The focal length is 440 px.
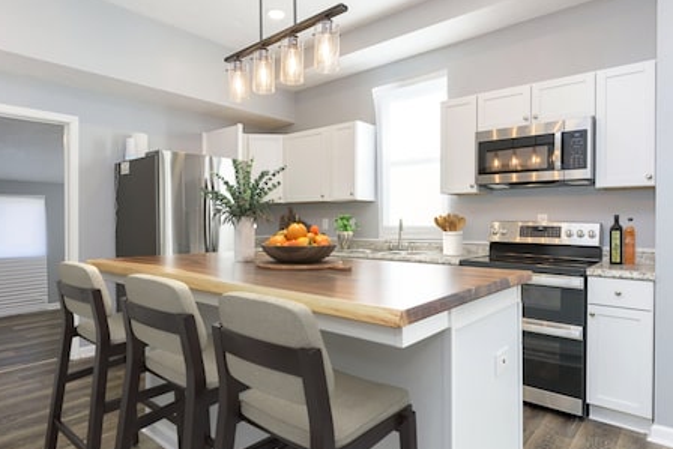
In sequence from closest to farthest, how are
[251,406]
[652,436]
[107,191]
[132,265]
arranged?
[251,406] < [132,265] < [652,436] < [107,191]

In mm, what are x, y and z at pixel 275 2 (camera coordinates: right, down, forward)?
(-487, -1763, 3439)

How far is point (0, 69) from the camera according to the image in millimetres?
3273

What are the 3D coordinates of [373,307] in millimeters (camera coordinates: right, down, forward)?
(88, 202, 1097)

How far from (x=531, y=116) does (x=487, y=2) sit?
88cm

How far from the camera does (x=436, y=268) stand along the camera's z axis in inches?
74.3

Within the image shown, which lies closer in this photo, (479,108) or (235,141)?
(479,108)

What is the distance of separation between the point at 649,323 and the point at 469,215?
1.57 m

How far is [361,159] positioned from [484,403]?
3.09 m

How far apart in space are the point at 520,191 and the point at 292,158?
233cm

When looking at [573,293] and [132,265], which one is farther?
[573,293]

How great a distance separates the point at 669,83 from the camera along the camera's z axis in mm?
2430

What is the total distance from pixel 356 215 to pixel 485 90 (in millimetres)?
1746

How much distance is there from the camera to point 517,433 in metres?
1.74

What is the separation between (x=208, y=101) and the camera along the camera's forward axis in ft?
13.6

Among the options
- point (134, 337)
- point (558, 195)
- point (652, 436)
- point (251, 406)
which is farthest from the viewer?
point (558, 195)

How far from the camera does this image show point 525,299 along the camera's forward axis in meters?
2.89

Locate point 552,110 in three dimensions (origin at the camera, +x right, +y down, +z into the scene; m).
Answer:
(1.48, -0.79, 3.09)

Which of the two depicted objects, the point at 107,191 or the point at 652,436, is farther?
the point at 107,191

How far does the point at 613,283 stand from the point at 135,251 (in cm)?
353

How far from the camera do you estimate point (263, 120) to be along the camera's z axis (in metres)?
5.04

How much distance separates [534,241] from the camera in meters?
3.31

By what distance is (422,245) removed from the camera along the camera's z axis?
4125mm
